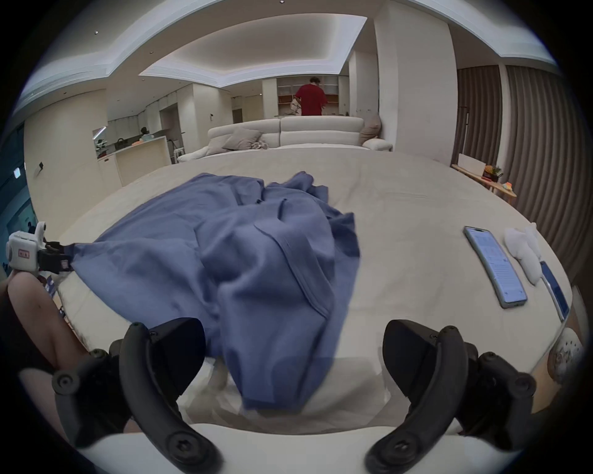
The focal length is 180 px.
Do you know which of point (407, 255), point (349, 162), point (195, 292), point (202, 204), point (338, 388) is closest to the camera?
point (338, 388)

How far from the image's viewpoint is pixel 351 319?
0.127m

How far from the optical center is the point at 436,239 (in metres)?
0.200

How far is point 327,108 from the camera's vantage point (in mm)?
4565

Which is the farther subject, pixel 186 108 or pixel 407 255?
pixel 186 108

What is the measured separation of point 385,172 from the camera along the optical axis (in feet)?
1.465

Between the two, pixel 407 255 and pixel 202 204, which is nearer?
pixel 407 255

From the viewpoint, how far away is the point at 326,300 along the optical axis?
5.92 inches

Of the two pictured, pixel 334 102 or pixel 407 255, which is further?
pixel 334 102

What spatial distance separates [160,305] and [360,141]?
2.463 metres

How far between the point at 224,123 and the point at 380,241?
676.5 cm

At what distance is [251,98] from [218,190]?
24.817 feet

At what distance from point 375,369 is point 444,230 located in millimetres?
245

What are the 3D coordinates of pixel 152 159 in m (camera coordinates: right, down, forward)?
(-3.388, -1.841, 2.934)

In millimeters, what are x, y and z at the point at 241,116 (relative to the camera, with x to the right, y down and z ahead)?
(-2254, -4981, 5897)

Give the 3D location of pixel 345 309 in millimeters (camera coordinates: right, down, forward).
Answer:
(41, 61, 134)

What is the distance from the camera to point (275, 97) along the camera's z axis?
14.213 ft

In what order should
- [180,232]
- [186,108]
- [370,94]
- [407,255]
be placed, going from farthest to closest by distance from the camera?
[186,108]
[370,94]
[180,232]
[407,255]

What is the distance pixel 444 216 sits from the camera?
247mm

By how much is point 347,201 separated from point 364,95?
3789 mm

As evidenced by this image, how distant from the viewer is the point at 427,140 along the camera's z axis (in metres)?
1.360

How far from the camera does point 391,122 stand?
1437 millimetres

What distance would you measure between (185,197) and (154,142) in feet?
14.846
